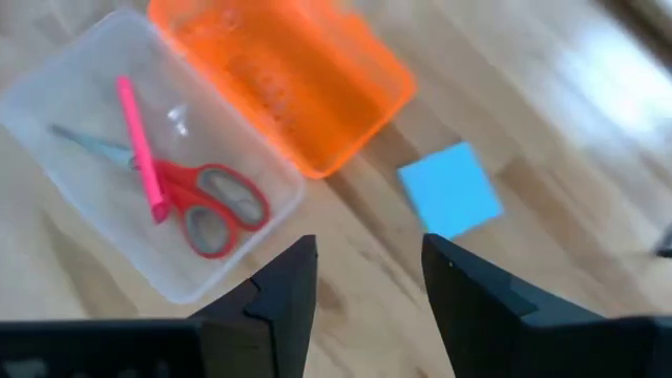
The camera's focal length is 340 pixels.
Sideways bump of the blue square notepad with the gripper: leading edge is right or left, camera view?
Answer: right
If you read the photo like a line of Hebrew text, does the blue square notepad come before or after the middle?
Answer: before
